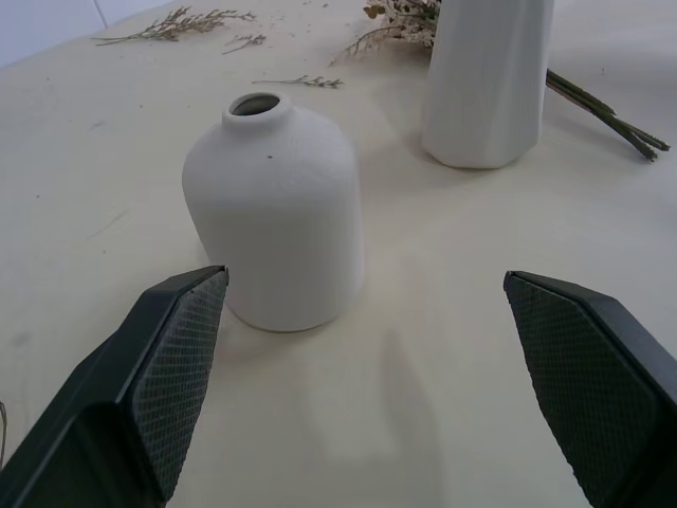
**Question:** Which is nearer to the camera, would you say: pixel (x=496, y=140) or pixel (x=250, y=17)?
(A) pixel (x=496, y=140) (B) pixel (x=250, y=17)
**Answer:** (A)

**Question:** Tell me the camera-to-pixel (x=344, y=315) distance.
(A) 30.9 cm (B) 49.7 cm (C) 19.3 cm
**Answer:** (C)

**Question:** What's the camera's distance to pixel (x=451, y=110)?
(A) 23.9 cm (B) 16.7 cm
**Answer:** (A)

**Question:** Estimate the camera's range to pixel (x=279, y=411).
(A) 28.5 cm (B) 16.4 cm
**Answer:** (B)

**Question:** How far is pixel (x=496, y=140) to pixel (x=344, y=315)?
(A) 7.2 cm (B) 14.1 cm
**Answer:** (B)

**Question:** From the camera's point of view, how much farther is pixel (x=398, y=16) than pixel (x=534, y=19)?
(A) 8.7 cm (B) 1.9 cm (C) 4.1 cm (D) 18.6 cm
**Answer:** (D)

